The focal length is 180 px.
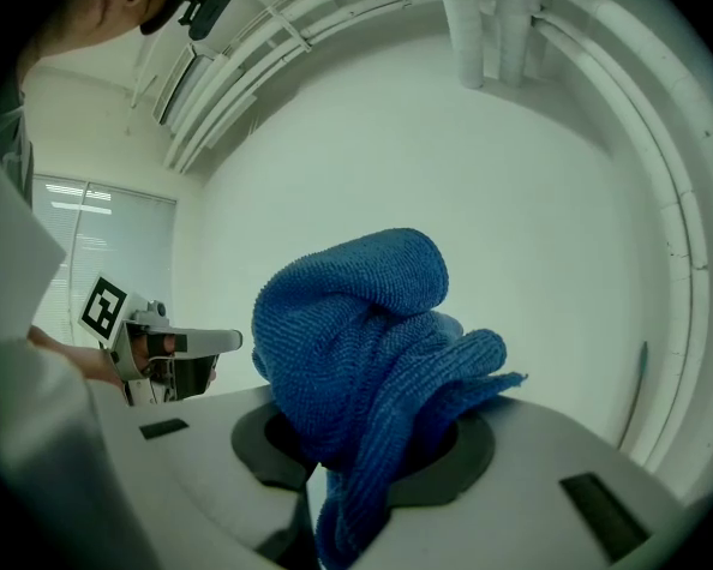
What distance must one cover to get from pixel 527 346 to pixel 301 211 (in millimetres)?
1118

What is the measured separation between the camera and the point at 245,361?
39.21 inches

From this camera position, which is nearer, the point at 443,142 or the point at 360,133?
the point at 443,142

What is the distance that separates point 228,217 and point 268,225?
2.001 ft

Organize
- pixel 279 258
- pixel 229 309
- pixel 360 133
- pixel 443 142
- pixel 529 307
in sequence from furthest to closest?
pixel 229 309 > pixel 279 258 > pixel 360 133 > pixel 443 142 > pixel 529 307

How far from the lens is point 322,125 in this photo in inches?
32.97

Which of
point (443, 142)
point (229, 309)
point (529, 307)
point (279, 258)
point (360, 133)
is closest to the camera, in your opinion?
point (529, 307)

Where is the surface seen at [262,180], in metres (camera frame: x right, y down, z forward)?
(-0.651, -0.708, 1.059)

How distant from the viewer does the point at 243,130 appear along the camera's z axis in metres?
1.317

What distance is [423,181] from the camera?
1.997 ft

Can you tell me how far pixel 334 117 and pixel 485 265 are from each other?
1.094 m

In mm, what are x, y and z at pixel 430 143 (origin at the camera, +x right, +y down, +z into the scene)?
(296, -574, 583)

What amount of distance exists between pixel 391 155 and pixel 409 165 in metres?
0.101

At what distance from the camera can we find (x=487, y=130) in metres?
0.469

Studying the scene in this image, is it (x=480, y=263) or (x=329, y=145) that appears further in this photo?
(x=329, y=145)

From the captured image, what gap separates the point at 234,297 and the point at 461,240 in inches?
55.67

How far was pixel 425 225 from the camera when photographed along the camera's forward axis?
0.612 meters

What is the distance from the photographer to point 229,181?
51.44 inches

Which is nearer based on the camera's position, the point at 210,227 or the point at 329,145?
the point at 329,145

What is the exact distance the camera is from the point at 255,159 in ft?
3.726

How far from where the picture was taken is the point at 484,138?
48.2 centimetres

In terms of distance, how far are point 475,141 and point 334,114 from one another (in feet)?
2.598

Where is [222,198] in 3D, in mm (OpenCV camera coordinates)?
(-1234, -778, 1352)
